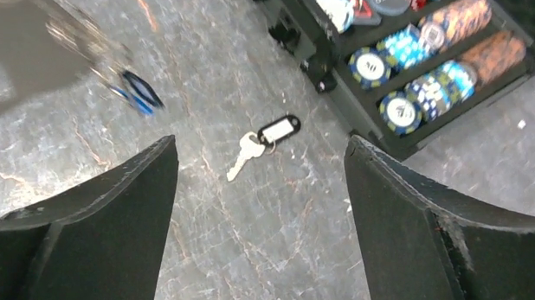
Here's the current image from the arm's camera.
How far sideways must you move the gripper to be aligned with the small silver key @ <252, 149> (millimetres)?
11 left
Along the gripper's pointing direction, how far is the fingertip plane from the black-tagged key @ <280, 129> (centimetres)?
13.4
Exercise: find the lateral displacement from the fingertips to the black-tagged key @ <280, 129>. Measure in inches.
0.7 right
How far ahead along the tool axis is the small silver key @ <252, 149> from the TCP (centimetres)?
11.3
